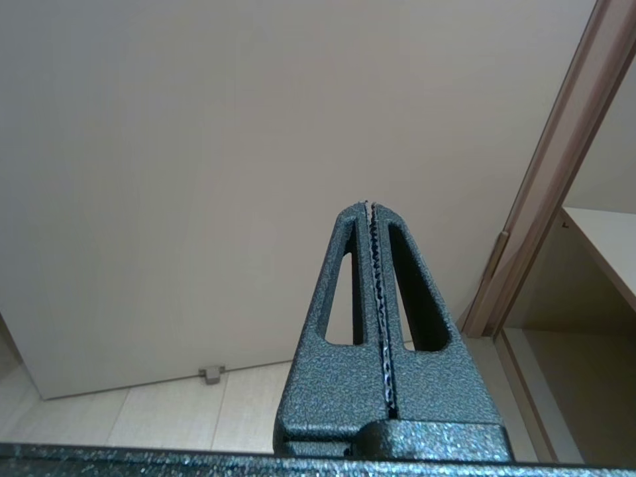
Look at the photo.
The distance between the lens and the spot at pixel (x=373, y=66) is 57.8 centimetres.
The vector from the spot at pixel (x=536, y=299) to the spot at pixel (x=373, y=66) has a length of 63.4 centimetres.
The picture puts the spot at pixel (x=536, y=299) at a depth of 90.5 centimetres.
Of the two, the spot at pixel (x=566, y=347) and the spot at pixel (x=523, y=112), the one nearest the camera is the spot at pixel (x=523, y=112).
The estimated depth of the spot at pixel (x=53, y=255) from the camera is 64.1 centimetres.
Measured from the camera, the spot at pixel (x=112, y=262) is 67.1 centimetres away.
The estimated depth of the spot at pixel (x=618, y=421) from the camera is 80.7 centimetres.
